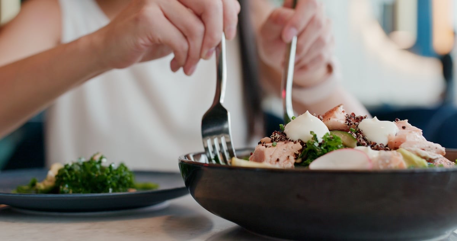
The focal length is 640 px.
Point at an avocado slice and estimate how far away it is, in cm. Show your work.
Position in the image: (412, 158)
Opposite edges: (397, 149), (425, 167)
Apparent span = √((425 - 397)² + (167 - 149)²) = 33 px
Physical span ≈ 2.3 cm
Depth = focal length · physical span / apparent span = 640 · 2.3 / 33 = 44.6 cm
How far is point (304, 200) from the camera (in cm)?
38.7
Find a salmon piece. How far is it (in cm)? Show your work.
Position in the image: (415, 142)
Opposite edges: (389, 135), (443, 155)
Apparent span = √((443 - 389)² + (155 - 135)²) = 58 px
Physical span ≈ 4.1 cm
Depth = focal length · physical span / apparent span = 640 · 4.1 / 58 = 45.2 cm
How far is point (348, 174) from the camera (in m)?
0.37
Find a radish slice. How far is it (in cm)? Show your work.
Position in the image: (342, 160)
Opposite edges: (309, 164), (370, 159)
Apparent span = √((370 - 309)² + (164 - 159)²) = 61 px
Physical span ≈ 3.9 cm
Depth = focal length · physical span / apparent span = 640 · 3.9 / 61 = 40.9 cm
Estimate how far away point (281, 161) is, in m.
0.45
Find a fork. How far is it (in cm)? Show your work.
Position in the image: (218, 117)
Opposite edges: (217, 163), (222, 33)
Apparent span = √((222 - 217)² + (163 - 33)²) = 130 px
Physical span ≈ 11.8 cm
Depth = focal length · physical span / apparent span = 640 · 11.8 / 130 = 58.1 cm
